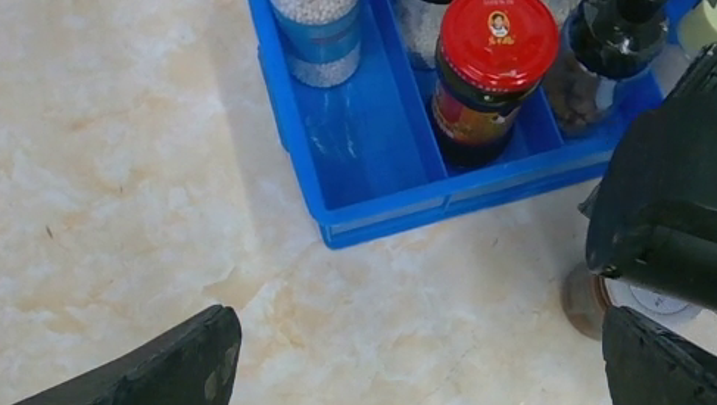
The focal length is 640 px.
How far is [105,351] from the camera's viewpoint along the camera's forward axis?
0.440m

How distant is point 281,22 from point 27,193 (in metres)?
0.221

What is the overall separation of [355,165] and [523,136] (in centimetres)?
12.7

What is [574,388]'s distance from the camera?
0.431m

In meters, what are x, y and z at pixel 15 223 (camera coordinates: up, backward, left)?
(-0.015, -0.465, 0.238)

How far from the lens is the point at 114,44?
1.663ft

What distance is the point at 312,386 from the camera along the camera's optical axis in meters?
0.432

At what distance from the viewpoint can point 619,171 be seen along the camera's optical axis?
198 mm

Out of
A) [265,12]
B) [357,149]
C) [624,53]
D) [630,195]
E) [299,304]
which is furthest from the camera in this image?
[357,149]

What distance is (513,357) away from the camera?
1.437ft

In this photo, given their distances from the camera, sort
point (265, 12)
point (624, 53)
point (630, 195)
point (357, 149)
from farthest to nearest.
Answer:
point (357, 149) > point (265, 12) > point (624, 53) > point (630, 195)

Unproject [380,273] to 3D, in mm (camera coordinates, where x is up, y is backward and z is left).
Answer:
(-51, -456, -17)

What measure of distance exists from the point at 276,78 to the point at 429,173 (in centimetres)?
12.7

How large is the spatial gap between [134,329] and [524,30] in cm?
31.8

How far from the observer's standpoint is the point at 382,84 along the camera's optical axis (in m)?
0.495

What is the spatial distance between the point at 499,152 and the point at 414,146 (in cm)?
6.4

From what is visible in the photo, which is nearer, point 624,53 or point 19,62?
point 624,53

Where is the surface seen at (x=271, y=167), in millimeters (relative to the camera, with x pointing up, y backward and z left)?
(25, -479, 63)

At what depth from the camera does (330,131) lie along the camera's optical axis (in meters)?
0.482

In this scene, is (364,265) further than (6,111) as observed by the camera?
No

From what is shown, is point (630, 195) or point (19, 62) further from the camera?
point (19, 62)

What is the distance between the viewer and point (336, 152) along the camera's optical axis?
1.565ft

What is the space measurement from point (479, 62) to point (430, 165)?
11.2cm
